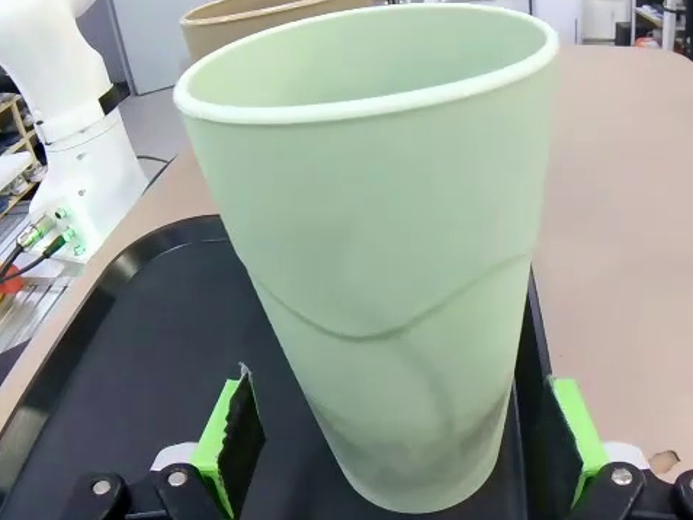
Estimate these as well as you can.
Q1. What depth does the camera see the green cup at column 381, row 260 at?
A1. 9.6 centimeters

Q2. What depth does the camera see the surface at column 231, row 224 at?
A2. 10.9 centimeters

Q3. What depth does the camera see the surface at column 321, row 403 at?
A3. 14.7 centimeters

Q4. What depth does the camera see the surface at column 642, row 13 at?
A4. 237.1 centimeters

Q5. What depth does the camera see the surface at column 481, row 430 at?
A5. 15.4 centimeters

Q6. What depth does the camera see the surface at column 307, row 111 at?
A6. 7.9 centimeters

